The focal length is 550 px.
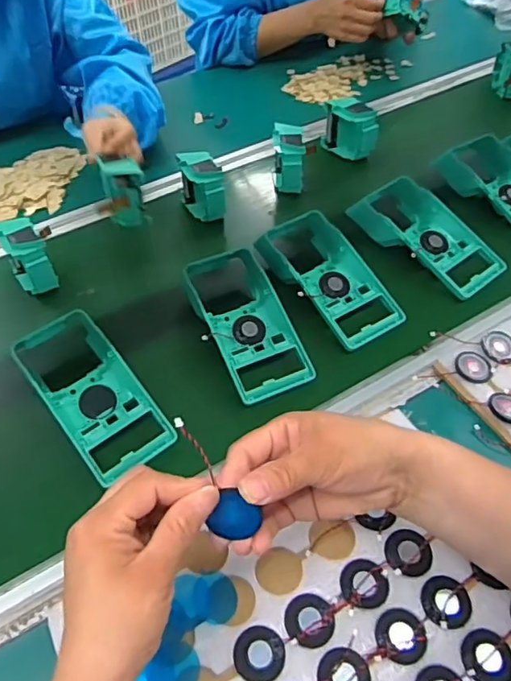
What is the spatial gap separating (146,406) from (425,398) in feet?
0.882

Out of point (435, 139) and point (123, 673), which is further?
point (435, 139)

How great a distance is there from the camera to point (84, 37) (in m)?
0.838

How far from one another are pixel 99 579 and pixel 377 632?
8.36 inches

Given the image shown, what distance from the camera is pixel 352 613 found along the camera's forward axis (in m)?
0.391

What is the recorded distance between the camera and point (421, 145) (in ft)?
3.694

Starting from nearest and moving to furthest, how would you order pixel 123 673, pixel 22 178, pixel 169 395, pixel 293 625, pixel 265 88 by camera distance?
pixel 123 673
pixel 293 625
pixel 169 395
pixel 22 178
pixel 265 88

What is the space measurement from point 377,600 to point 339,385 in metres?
0.234

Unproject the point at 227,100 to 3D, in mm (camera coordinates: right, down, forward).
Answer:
(-58, -497, 1121)

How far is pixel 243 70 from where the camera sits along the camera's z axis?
109.7cm

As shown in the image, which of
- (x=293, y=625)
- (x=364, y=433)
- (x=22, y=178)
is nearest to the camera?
(x=364, y=433)

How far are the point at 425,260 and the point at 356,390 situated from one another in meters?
0.192

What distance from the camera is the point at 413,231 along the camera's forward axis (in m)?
0.707

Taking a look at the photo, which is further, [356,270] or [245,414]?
[356,270]

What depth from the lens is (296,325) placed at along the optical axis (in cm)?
58.2

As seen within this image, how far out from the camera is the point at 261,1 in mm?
1009

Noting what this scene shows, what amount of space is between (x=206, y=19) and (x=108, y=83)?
36.7 centimetres

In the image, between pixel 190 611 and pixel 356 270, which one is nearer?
pixel 190 611

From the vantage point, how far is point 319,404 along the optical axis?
0.571 metres

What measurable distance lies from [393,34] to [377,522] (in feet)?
3.013

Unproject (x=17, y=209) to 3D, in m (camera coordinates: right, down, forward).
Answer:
(-0.333, -0.183, 0.756)

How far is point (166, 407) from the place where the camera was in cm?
52.4

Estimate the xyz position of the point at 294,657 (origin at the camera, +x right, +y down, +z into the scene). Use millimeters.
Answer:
(26, 214, 376)
